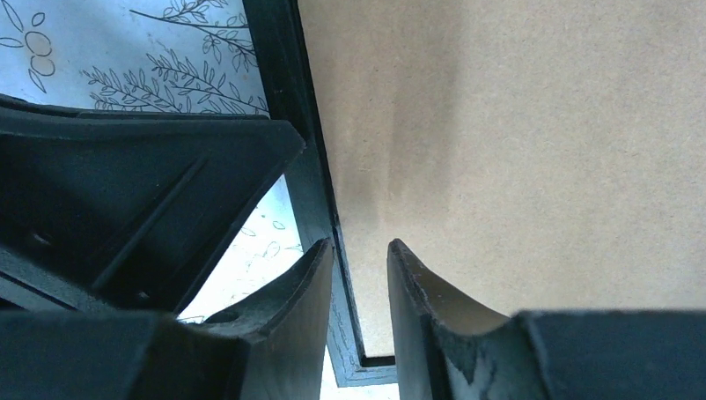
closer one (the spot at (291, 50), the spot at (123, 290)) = spot at (123, 290)
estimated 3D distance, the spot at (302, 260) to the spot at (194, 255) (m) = 0.035
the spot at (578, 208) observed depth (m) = 0.158
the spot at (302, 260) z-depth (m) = 0.119
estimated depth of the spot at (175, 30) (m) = 0.143
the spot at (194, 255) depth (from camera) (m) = 0.122
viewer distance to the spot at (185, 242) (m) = 0.120
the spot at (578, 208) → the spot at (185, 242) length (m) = 0.154
